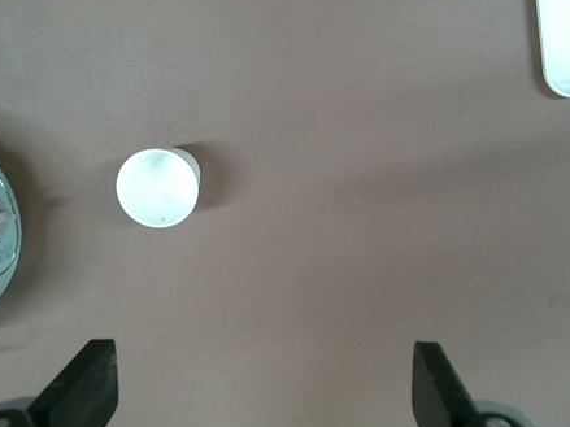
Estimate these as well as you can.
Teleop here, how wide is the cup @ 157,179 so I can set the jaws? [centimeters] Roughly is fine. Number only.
8
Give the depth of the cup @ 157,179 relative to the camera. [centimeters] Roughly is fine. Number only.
48
